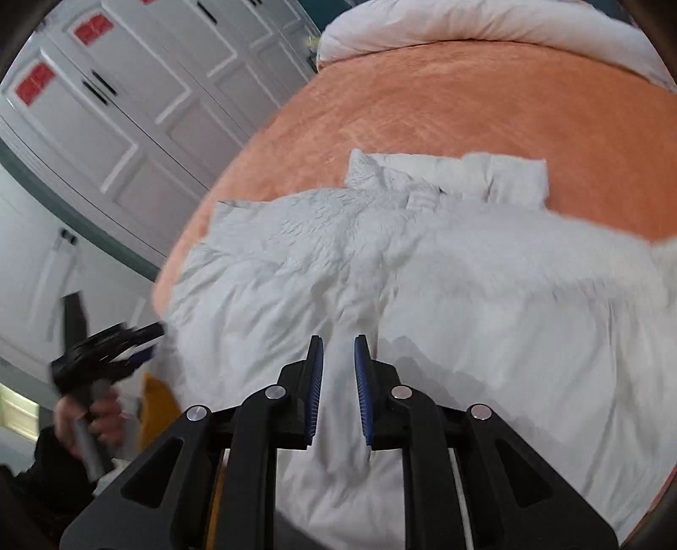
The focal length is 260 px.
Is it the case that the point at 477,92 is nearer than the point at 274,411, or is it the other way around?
the point at 274,411

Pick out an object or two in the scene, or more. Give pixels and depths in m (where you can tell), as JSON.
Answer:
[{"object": "white duvet", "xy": [486, 30]}, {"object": "orange bed cover", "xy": [444, 110], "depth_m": 0.362}, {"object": "large white padded jacket", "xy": [444, 288]}]

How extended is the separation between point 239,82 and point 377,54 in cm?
89.4

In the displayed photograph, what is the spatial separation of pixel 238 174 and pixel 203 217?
14.3cm

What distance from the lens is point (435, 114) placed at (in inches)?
14.50

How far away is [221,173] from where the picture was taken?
1218 millimetres

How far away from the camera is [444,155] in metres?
0.31

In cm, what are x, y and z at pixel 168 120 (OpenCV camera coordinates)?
(-83.2, -76.5, 90.1)

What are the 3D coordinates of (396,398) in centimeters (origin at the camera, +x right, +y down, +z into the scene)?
(1.8, 3.9, 7.6)

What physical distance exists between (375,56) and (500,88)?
59.2cm

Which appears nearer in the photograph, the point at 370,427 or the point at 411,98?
the point at 370,427

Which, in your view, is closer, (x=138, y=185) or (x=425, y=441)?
(x=425, y=441)

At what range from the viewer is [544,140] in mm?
243

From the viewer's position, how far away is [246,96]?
1.19m

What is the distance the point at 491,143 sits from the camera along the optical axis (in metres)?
0.28

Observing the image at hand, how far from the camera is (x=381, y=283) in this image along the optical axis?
0.644 ft

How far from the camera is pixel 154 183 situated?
0.96 meters

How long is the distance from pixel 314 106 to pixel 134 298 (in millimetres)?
1399
